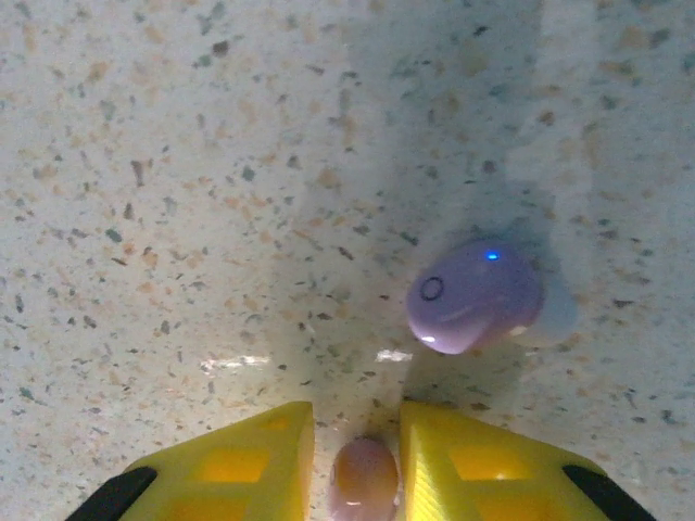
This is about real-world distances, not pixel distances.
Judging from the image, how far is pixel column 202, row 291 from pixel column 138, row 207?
2.0 cm
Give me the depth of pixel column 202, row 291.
8.7 cm
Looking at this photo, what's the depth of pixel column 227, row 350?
9.2 cm
